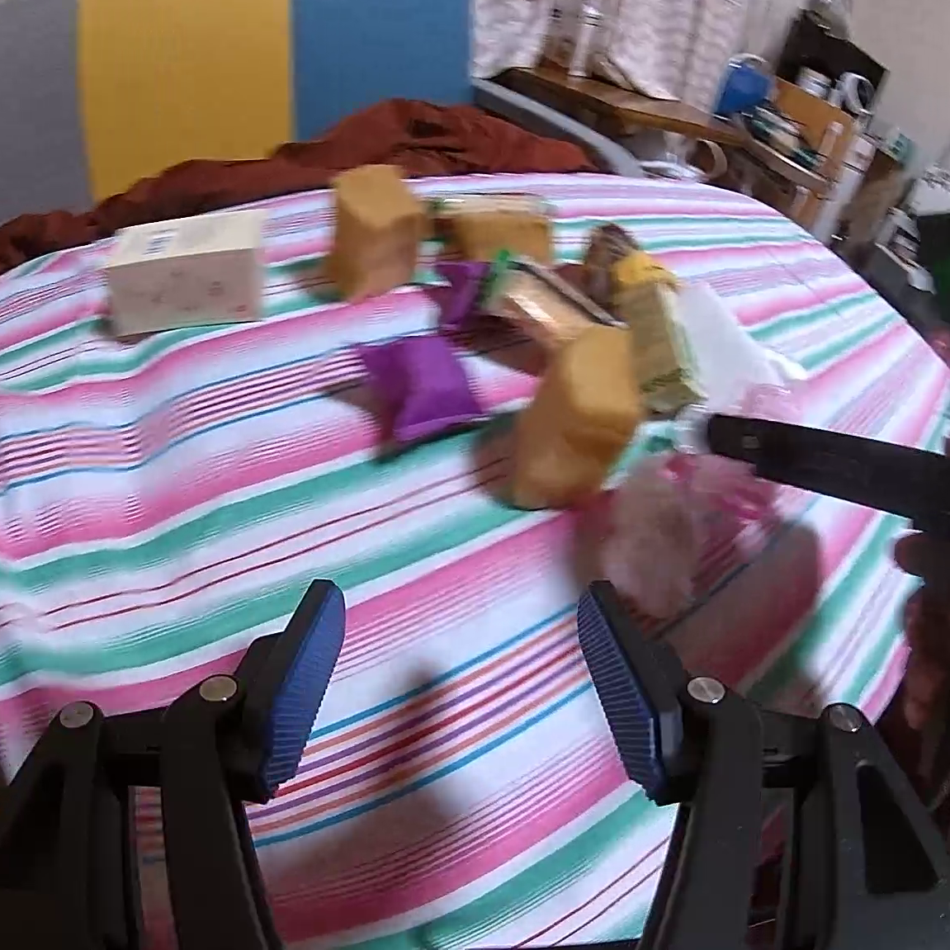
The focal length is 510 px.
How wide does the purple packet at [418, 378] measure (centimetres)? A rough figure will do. 4 centimeters
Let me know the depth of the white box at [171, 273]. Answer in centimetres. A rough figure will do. 24 centimeters
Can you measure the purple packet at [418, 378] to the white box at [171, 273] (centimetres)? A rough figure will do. 16 centimeters
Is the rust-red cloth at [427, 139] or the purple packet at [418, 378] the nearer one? The purple packet
